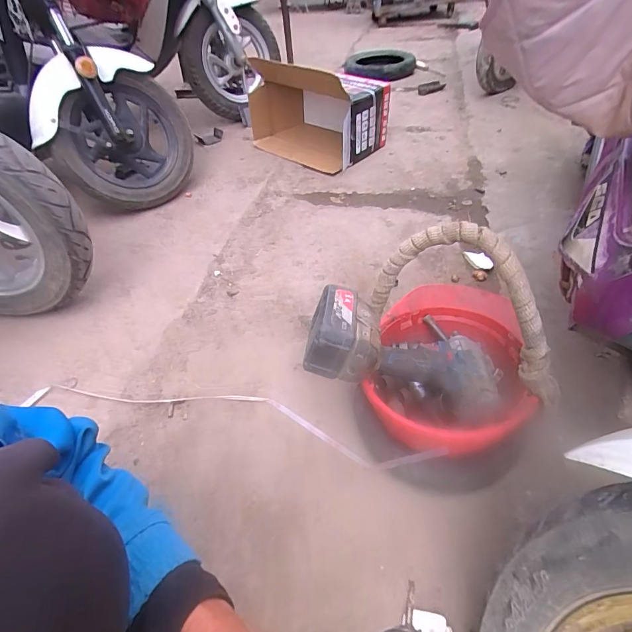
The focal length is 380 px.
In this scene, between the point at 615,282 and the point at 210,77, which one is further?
the point at 210,77

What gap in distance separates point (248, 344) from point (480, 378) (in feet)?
1.450

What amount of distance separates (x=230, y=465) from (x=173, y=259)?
22.34 inches

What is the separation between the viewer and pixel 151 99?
3.376ft

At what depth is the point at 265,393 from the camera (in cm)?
65.8

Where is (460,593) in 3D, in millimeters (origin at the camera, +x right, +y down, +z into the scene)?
(169, 326, 445)

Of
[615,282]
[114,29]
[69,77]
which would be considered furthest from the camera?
[114,29]

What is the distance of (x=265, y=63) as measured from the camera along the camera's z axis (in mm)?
1152

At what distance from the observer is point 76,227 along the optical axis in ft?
2.240

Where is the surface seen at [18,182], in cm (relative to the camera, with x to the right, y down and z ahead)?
(-47.5, -21.3, 60.4)

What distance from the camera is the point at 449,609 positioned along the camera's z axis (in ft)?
1.426

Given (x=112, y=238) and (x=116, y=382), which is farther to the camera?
(x=112, y=238)

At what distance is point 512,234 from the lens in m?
0.913

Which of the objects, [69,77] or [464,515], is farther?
[69,77]

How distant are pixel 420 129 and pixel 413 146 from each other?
14.0 cm

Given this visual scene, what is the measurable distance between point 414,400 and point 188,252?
2.228 ft

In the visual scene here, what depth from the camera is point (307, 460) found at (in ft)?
1.871

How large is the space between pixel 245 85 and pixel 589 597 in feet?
5.712

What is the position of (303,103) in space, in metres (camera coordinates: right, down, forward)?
(-0.041, -0.713, 1.273)

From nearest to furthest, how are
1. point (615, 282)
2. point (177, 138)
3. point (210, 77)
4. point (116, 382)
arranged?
point (615, 282) < point (116, 382) < point (177, 138) < point (210, 77)

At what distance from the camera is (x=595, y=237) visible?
0.393m

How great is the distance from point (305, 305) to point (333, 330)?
14.88 inches

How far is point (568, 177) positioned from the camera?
1.044m
